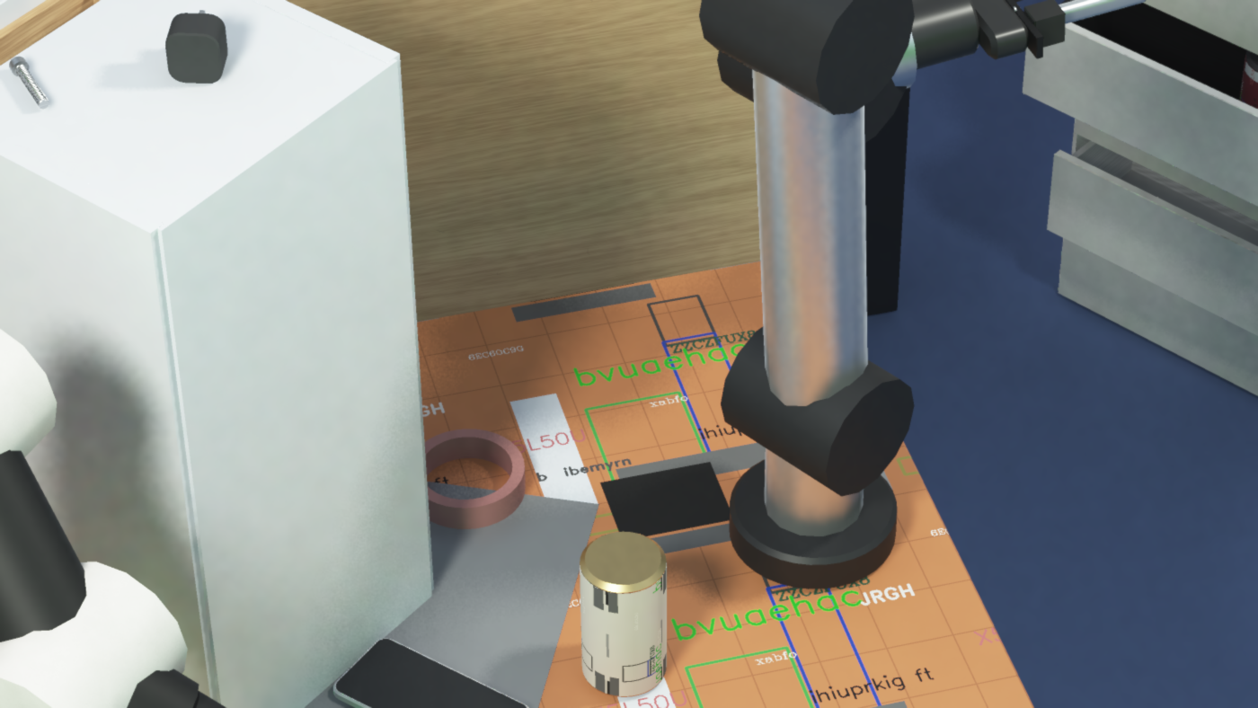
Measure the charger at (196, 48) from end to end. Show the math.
True size ≈ 4.8 cm
Opposite edges: (196, 13), (196, 83)
Size in the image = 83 - 13 = 70 px
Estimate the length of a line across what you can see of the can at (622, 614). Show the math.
True size ≈ 6.5 cm
Opposite edges: (580, 614), (666, 614)
Size in the image = 666 - 580 = 86 px
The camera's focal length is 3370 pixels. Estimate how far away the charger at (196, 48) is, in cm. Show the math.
Depth = focal length · true size / size in the image = 3370 · 4.8 / 70 = 231.1 cm
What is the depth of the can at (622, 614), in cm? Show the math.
Depth = focal length · true size / size in the image = 3370 · 6.5 / 86 = 254.7 cm
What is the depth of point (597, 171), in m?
3.080
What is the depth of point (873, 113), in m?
2.638
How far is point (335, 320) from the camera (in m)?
2.426
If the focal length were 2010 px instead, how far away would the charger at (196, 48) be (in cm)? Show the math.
Depth = focal length · true size / size in the image = 2010 · 4.8 / 70 = 137.8 cm
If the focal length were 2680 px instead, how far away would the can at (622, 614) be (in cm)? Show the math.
Depth = focal length · true size / size in the image = 2680 · 6.5 / 86 = 202.6 cm
